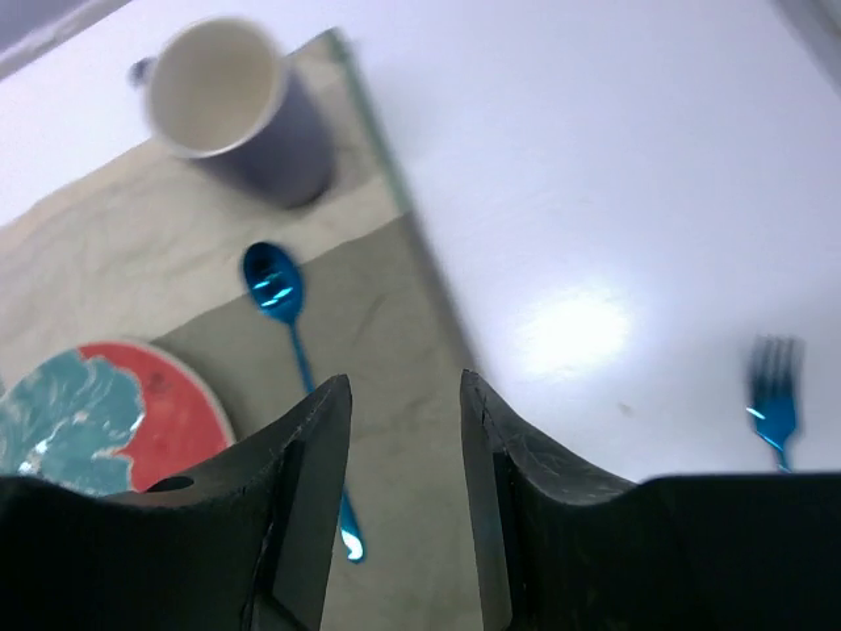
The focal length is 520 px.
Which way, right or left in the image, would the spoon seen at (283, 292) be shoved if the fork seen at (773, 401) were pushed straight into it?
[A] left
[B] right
[A]
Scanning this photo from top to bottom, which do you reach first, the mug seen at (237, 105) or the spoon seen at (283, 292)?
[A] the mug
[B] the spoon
[A]
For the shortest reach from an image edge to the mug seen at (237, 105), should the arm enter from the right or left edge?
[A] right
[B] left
[B]
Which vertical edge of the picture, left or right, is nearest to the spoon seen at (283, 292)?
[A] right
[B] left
[B]
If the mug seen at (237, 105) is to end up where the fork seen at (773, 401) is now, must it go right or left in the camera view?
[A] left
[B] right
[B]
